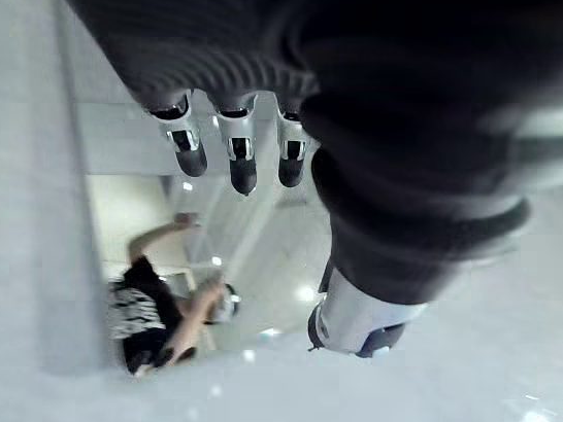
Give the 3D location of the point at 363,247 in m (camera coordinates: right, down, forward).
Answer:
(0.020, 0.009, 0.074)

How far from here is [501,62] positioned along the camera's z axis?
0.043 m

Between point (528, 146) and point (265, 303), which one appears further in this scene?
point (265, 303)

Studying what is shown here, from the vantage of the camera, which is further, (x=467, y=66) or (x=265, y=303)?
(x=265, y=303)

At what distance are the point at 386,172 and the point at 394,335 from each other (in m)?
0.080

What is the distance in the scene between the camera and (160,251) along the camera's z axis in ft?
0.667

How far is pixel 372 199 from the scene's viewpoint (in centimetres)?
6.7

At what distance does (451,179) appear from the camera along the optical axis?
55 millimetres

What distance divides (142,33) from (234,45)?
0.063 feet

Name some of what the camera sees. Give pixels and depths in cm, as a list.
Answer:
- person [143,316]: 17.0 cm

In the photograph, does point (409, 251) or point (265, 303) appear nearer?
point (409, 251)

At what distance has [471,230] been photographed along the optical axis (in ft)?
0.213

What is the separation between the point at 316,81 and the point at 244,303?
0.173 meters

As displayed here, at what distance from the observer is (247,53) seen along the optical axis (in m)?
0.067

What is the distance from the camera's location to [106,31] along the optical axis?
68 millimetres

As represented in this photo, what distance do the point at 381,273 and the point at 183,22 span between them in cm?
7.2

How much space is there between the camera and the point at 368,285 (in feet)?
0.285

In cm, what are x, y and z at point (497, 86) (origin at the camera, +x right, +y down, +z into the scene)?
(3.1, -1.7, 4.5)
